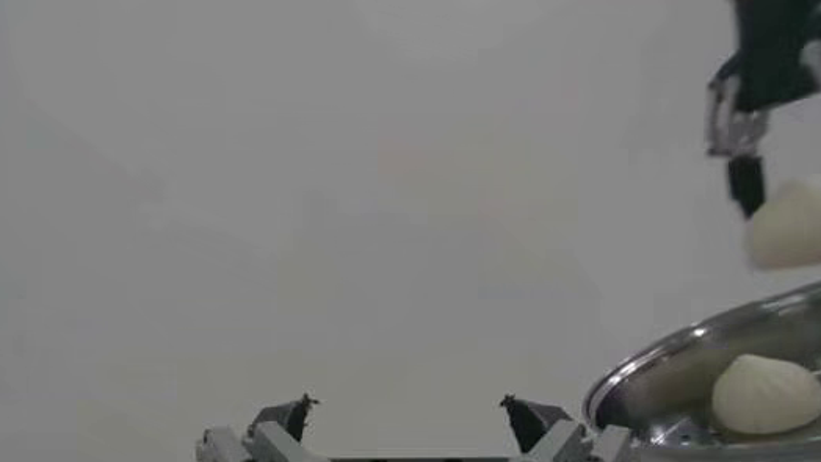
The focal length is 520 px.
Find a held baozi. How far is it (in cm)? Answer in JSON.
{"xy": [813, 221], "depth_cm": 31.4}
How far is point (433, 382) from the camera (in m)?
0.626
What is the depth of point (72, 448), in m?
0.589
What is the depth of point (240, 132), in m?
0.615
